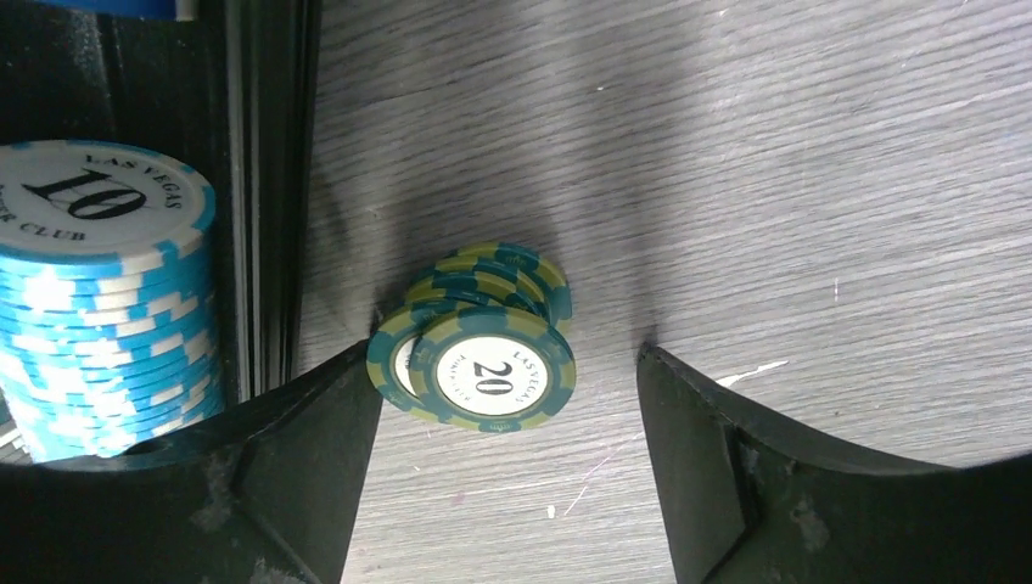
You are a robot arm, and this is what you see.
[request] Would the green chip located at column 492, row 370 go between two walls 60 mm apart?
[reply] Yes
[request] From this vantage point, how far off is the green chip located at column 492, row 370? Report lengths in millimeters. No need to be exact.
[reply] Maybe 118 mm.
